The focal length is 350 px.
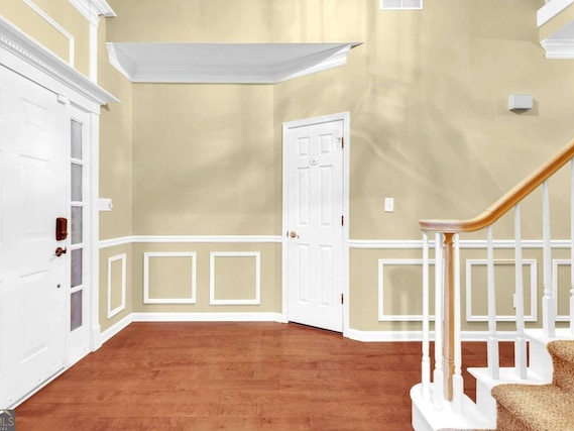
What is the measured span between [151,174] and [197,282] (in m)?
1.27

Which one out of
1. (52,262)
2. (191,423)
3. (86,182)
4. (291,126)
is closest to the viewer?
(191,423)

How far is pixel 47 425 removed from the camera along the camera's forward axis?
6.16 feet

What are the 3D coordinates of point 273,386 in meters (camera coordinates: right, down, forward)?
(-0.09, 1.16, 2.35)

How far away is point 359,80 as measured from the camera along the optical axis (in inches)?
129

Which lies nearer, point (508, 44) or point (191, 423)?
point (191, 423)

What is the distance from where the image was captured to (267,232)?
3782 mm

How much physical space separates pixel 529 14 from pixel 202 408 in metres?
4.28

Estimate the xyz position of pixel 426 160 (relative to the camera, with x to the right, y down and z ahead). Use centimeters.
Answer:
(128, -50, 325)

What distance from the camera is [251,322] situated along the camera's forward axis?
368 cm

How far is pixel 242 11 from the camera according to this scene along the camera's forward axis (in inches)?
128

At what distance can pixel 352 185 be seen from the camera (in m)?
3.31

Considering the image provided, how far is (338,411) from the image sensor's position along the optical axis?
207 centimetres

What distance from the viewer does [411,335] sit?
3238mm

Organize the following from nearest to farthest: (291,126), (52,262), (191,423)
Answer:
(191,423)
(52,262)
(291,126)

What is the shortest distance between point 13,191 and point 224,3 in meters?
2.46

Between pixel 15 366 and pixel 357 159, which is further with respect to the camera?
pixel 357 159

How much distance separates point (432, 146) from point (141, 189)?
2.97 metres

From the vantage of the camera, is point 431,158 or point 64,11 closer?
point 64,11

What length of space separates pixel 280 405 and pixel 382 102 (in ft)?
8.67

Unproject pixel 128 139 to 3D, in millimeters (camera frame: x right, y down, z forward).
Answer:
(-1694, -808, 3628)

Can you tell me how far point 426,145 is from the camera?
325 centimetres

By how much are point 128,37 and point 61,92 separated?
1.10 m
